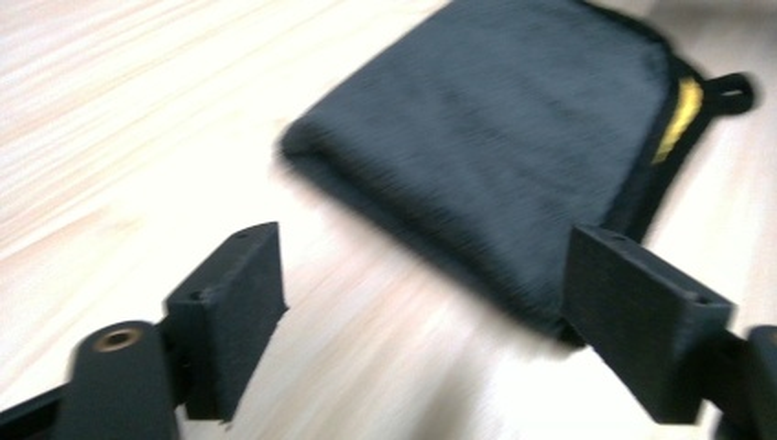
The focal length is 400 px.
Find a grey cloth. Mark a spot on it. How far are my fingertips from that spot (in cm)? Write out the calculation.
Where the fingertips would meet: pixel (422, 246), depth ≈ 11.4 cm
Grey cloth: pixel (475, 142), depth ≈ 19.0 cm
Forward = object depth - fingertip depth = 19.0 - 11.4 = 7.6 cm
Right of the fingertips ≈ 3.2 cm
Down from the fingertips ≈ -4.5 cm
Total distance = √(forward² + right² + down²) = √(7.6² + 3.2² + (-4.5)²) = 9.4 cm
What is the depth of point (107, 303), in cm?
14.5
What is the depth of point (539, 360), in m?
0.15
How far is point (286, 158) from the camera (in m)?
0.19
